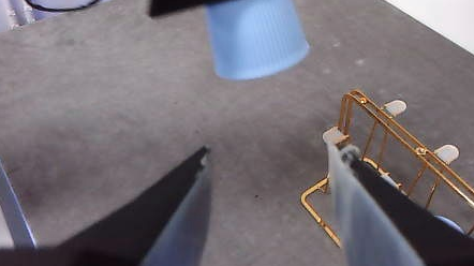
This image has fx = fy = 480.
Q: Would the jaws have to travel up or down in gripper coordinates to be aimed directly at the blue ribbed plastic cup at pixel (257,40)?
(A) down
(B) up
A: A
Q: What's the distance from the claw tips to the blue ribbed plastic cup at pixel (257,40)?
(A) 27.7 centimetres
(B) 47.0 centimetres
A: A
